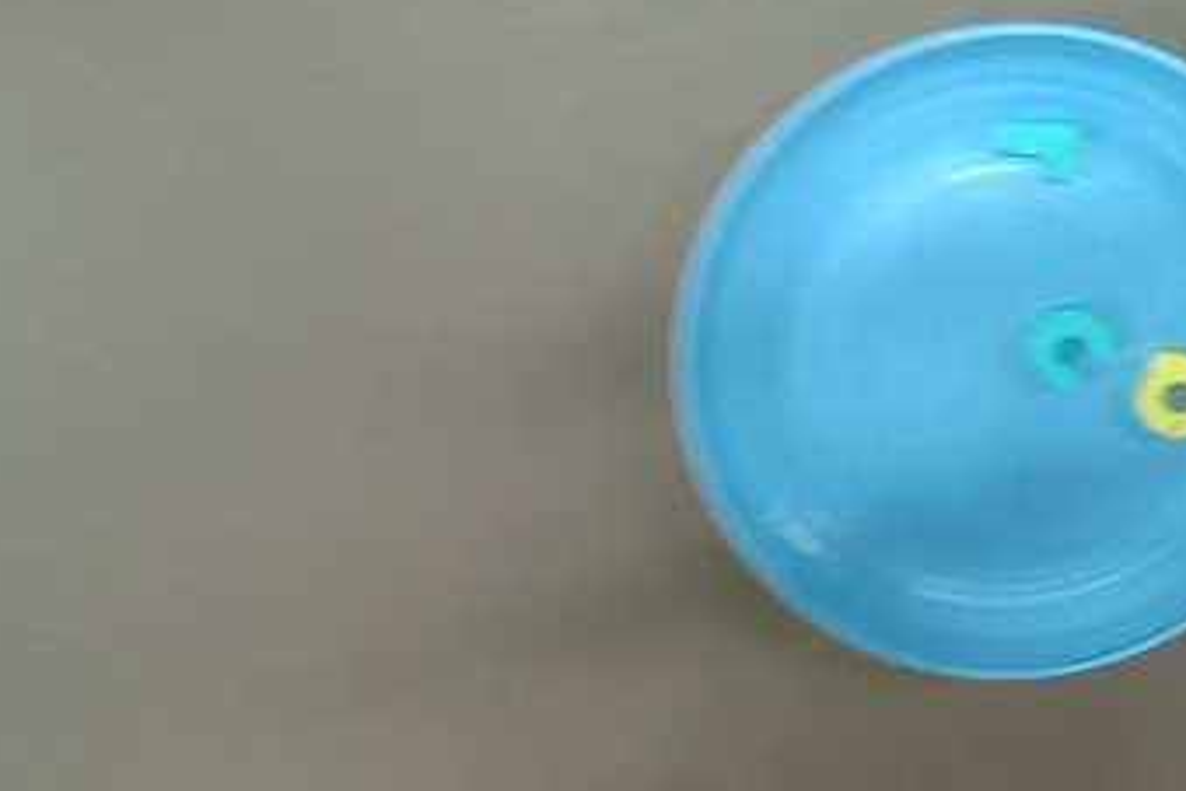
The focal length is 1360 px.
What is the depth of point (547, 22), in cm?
40.0
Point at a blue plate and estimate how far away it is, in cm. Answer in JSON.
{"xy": [1016, 344], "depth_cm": 41.4}
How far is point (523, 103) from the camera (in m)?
0.41
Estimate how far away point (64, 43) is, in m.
0.42
